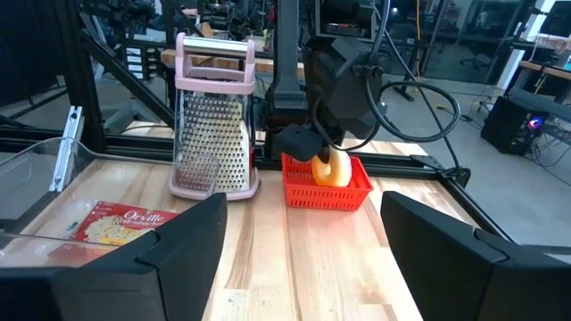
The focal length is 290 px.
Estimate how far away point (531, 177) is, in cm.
259.7
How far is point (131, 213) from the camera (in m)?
0.411
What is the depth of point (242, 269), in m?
0.384
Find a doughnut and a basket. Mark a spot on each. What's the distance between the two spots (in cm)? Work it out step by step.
Doughnut: pixel (333, 168), depth ~ 49.2 cm
Basket: pixel (326, 185), depth ~ 50.9 cm
Offset in the image plane ~ 3.3 cm
Depth offset = 50.9 - 49.2 = 1.7 cm
Straight-line distance = sqrt(offset in the image plane**2 + depth offset**2) = sqrt(3.3**2 + 1.7**2) = 3.7 cm
